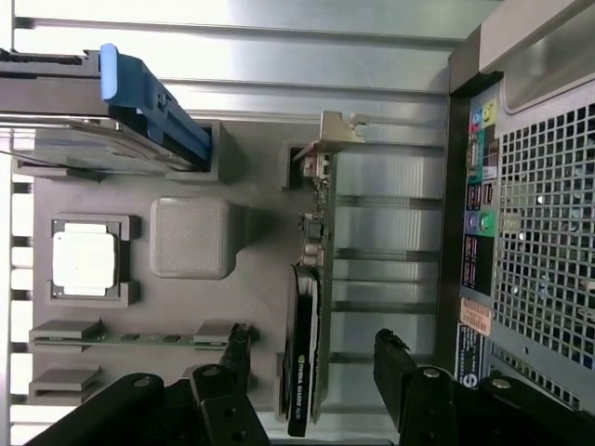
farther from camera (the gpu seen at (307, 315) vs the silver bracket seen at (332, 133)) = gpu
farther from camera (the surface at (485, 35) vs the surface at (445, 327)) = surface at (445, 327)
farther from camera (the surface at (339, 319) vs the surface at (573, 298)) = surface at (339, 319)
farther from camera (the surface at (208, 321) vs the surface at (315, 315)) = surface at (208, 321)
the surface at (374, 311) z-depth (mm) = 279
point-to-point distance the gpu seen at (307, 315)–the silver bracket seen at (332, 133) (mm) = 97
distance from the surface at (339, 319) to the surface at (485, 35) (mm) = 209
estimated 3D distance, the surface at (315, 315) to the surface at (573, 298) (mm) = 118
